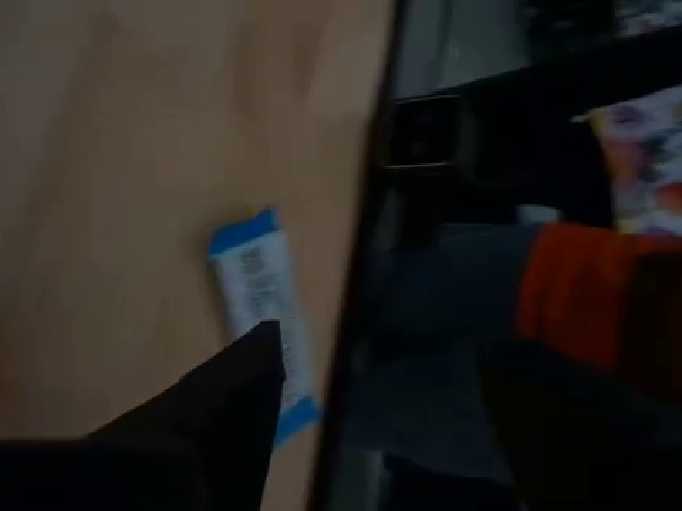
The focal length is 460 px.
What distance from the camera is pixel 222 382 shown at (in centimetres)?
7.1

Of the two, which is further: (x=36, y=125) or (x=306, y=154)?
(x=306, y=154)

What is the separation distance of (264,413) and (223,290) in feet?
0.35

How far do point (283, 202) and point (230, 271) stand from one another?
0.05 m

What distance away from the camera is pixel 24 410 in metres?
0.12

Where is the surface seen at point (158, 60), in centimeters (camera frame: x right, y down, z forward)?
(-6.5, -6.9, 16.2)

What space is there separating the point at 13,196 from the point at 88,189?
2.1 cm

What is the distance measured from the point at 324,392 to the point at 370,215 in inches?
4.40

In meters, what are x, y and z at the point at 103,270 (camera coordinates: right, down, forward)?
(-0.075, 0.005, 0.144)

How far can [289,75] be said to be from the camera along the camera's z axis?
0.23 m

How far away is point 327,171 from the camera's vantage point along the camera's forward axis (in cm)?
25.4

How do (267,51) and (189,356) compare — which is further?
(267,51)

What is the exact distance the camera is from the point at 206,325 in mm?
181

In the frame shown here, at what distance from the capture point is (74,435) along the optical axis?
136 mm

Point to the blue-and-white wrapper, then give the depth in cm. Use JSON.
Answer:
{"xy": [259, 278], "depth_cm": 20.0}

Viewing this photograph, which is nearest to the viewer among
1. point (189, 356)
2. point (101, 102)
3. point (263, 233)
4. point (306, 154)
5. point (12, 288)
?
point (12, 288)

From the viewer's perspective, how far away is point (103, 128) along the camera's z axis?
14.5 centimetres

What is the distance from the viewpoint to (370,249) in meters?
0.29
